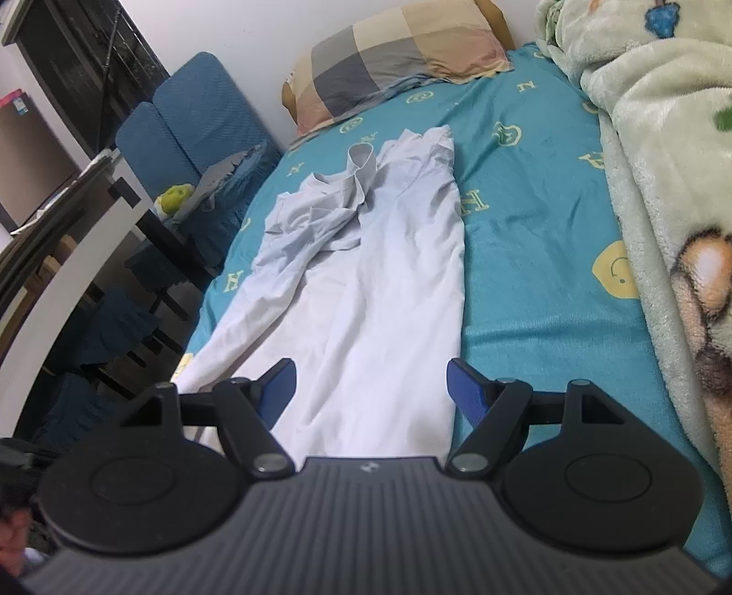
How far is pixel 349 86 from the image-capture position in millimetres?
876

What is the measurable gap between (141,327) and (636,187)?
57.55 inches

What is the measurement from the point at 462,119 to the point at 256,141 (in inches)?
39.01

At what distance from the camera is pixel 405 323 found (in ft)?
0.94

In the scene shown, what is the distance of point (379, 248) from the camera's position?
36.0cm

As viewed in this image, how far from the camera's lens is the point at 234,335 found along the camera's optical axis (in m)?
0.40

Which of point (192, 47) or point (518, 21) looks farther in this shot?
point (192, 47)

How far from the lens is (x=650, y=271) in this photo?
0.570 ft

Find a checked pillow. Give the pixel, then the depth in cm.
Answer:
(398, 60), 83.0 cm

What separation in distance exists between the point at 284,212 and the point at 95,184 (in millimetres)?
722

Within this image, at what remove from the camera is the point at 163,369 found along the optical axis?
1338mm

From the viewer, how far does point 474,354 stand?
255 millimetres

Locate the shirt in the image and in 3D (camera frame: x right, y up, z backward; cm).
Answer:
(366, 293), at (-0.7, -0.7, -33.0)

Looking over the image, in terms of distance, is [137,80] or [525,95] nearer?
[525,95]

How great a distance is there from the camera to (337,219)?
1.391 feet

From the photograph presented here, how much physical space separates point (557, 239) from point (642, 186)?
14.5 centimetres

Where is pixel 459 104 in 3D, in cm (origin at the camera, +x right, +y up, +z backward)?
(17.3, 36.8, -60.8)

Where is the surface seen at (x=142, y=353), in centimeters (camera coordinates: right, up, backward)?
(-118.3, -34.3, -142.5)

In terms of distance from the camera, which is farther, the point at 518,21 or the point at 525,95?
the point at 518,21

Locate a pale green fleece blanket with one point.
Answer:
[664,160]
